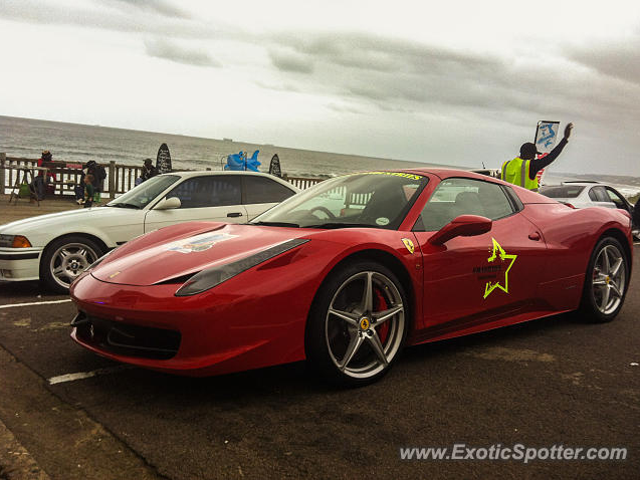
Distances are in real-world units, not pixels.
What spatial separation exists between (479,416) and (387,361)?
63cm

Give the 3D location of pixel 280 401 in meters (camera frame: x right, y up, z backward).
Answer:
(-0.21, -0.85, -2.89)

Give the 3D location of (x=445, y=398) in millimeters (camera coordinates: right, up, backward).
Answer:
(685, -864, -2985)

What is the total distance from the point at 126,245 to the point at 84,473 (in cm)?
197

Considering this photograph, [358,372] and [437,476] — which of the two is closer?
[437,476]

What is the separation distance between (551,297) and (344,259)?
2.08 metres

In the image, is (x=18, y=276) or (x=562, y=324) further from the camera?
(x=18, y=276)

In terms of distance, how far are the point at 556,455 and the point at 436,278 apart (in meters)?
1.26

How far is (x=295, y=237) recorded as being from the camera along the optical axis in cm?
314

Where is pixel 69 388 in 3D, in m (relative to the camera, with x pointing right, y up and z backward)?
(-1.37, -0.81, -2.99)

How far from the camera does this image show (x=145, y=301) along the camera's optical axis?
2763 mm

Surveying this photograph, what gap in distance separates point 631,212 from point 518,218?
10.2 metres

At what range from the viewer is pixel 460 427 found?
8.61ft

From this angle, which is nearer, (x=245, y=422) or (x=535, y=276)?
(x=245, y=422)

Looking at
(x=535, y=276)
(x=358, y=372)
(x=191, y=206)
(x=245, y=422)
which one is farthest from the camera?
(x=191, y=206)

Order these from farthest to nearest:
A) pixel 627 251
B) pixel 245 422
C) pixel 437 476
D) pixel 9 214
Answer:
pixel 9 214 → pixel 627 251 → pixel 245 422 → pixel 437 476

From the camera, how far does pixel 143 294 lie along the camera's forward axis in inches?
111

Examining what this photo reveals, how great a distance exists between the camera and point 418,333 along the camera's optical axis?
3376 mm

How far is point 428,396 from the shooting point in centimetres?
300

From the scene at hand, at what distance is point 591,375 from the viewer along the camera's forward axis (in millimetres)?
3435

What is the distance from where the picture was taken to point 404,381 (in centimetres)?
323

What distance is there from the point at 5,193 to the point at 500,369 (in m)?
18.2

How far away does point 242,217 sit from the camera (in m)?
6.79
